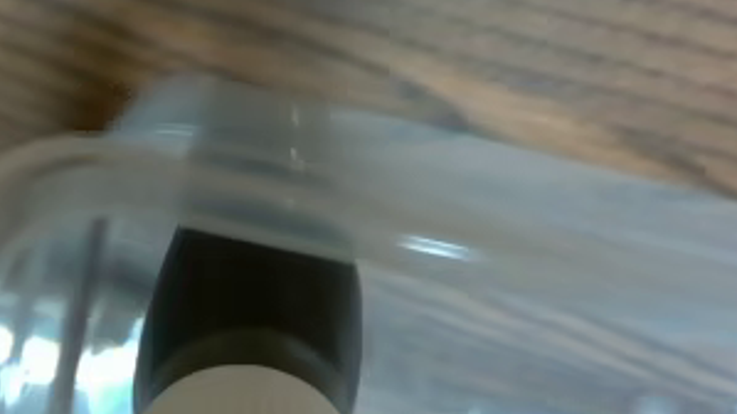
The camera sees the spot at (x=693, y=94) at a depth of 19.4 centimeters.
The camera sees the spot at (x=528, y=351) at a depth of 21.1 centimeters.
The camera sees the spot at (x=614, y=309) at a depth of 21.0 centimeters.
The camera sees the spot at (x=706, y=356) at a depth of 21.9 centimeters.
